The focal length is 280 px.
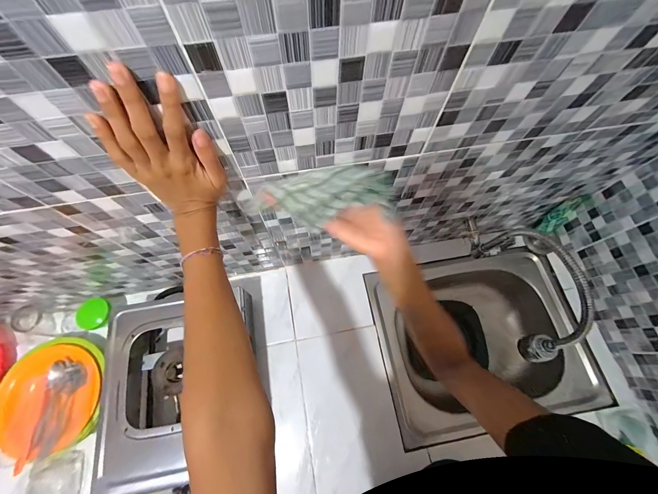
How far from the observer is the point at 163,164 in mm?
292

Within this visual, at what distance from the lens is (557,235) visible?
72.7 cm

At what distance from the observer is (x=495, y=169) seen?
46.5 centimetres

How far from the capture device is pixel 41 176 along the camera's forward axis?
30.5 centimetres

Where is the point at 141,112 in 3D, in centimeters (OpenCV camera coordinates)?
(-16.4, -11.8, 24.3)

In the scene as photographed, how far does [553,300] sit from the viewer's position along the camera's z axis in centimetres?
70.3

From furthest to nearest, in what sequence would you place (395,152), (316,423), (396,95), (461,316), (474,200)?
(461,316) > (316,423) > (474,200) > (395,152) > (396,95)

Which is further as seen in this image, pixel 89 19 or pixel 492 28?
pixel 492 28

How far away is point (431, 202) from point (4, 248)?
0.71 meters

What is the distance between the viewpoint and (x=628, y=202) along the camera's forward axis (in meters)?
0.57

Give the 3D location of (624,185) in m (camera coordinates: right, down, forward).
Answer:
(0.613, -0.128, 0.573)

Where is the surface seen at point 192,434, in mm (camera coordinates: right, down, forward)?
(-110, 150, 223)

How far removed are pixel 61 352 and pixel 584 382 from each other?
1.20 metres

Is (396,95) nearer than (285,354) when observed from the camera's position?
Yes

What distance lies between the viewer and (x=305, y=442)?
591 millimetres

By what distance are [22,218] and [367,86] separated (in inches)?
18.56

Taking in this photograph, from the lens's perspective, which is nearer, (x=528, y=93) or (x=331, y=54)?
(x=331, y=54)

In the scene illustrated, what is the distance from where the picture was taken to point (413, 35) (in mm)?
238

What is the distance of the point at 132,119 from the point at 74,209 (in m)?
0.23

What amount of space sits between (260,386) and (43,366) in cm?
66.7

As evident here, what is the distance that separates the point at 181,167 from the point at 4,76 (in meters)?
0.13

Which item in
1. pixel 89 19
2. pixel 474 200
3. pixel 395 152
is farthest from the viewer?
pixel 474 200

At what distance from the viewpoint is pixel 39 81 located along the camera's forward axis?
21.8cm
